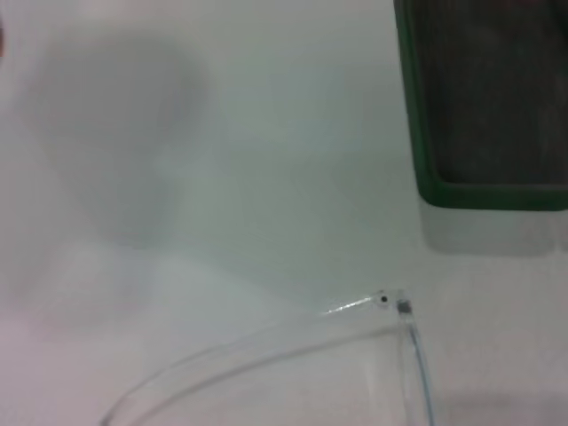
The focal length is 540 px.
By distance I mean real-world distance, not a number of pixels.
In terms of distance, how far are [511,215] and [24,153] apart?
27.3cm

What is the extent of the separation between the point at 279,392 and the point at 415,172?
0.480 ft

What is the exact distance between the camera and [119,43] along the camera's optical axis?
0.332 metres

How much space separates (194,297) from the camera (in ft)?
0.883

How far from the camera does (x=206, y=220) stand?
28.8 centimetres

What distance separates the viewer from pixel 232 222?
0.289 meters

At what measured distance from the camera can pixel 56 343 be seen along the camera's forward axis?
253 millimetres

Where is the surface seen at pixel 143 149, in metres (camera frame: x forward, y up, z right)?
(0.302, 0.036, -0.082)

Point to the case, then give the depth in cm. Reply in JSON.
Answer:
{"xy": [484, 106], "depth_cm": 33.4}

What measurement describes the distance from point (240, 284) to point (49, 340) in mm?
93

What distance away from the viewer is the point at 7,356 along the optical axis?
0.815 feet

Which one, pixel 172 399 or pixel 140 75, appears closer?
pixel 172 399

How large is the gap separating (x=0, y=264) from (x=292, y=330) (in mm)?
147

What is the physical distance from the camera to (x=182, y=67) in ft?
1.080

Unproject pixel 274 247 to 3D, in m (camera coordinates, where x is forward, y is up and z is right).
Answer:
(0.285, -0.018, -0.008)

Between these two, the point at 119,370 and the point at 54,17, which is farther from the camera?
the point at 54,17

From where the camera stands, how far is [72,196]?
0.938ft

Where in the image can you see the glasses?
[392,306]
